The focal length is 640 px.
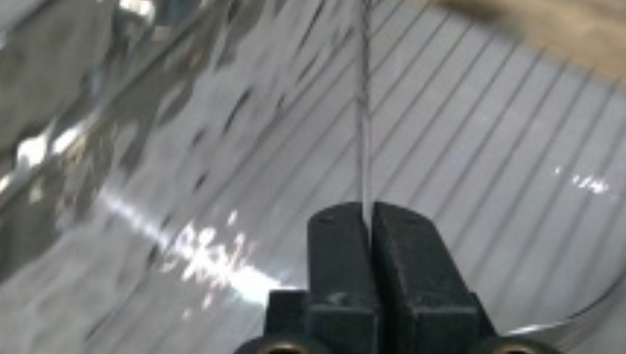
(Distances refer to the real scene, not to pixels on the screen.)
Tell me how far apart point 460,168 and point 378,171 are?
0.096ft

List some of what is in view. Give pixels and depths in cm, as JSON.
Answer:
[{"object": "thin blade", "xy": [361, 77], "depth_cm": 24.6}]

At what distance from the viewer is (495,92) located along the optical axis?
0.807ft

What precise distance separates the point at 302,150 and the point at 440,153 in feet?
0.163

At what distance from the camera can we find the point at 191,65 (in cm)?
24.1

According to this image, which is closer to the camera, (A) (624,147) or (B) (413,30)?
(A) (624,147)

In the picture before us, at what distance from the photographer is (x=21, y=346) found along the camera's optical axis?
0.194 meters

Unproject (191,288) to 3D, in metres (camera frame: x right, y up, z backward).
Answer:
(-0.039, -0.036, -0.203)

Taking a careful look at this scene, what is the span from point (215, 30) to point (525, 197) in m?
0.129

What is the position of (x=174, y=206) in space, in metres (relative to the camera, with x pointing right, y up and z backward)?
(-0.048, -0.010, -0.219)

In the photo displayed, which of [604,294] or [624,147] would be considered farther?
[624,147]

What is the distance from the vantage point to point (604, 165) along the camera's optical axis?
0.229 meters

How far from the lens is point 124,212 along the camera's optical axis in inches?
8.59

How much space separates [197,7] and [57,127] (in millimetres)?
67

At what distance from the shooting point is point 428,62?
0.834 feet

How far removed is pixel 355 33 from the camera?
10.29 inches

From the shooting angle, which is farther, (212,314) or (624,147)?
(624,147)

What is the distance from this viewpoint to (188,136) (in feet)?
0.770
